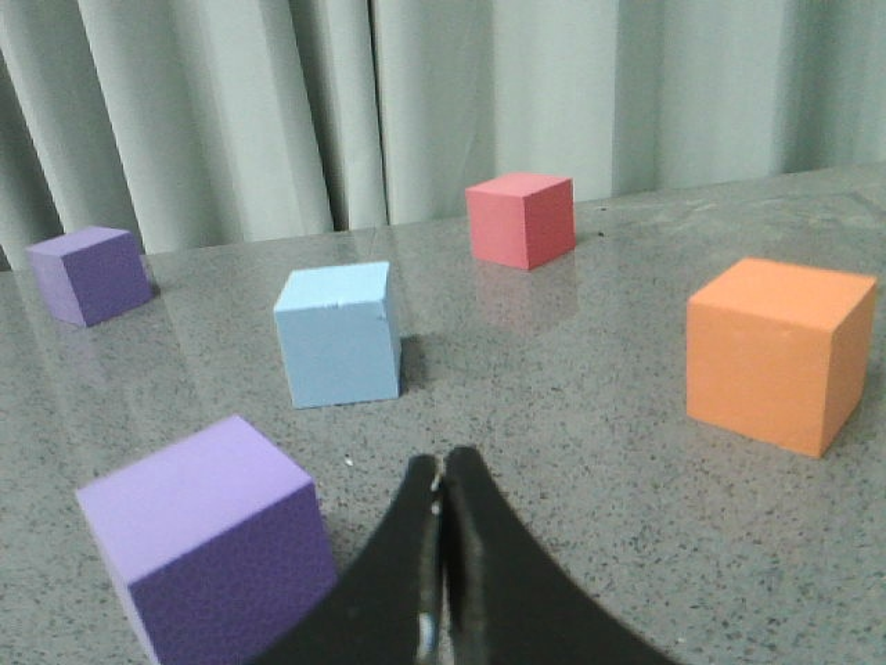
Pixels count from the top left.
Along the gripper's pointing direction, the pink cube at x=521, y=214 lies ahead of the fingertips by 16.4 inches.
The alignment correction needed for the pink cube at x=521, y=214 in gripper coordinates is 2.2 inches to the right and 1.5 inches down.
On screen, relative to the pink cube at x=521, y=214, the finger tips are lower.
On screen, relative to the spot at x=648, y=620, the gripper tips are higher.
